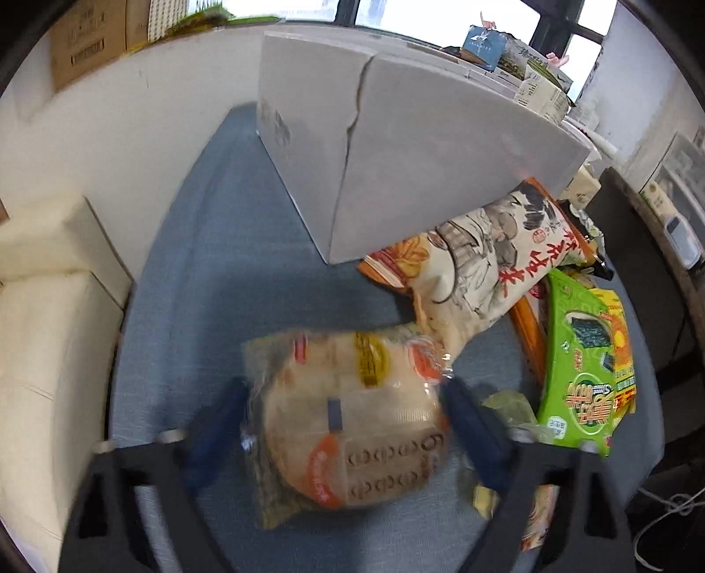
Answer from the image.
(1) The surface at (x=506, y=462) or the surface at (x=454, y=193), which one's closer?
Solution: the surface at (x=506, y=462)
(2) is the camera less than 9 cm away from the surface at (x=472, y=187)
Solution: no
(3) Seen from the camera, which is farther off, the surface at (x=216, y=229) or the surface at (x=361, y=530)?
Solution: the surface at (x=216, y=229)
(4) So is the surface at (x=485, y=377) further from the camera than 30 cm, would you say?
Solution: no
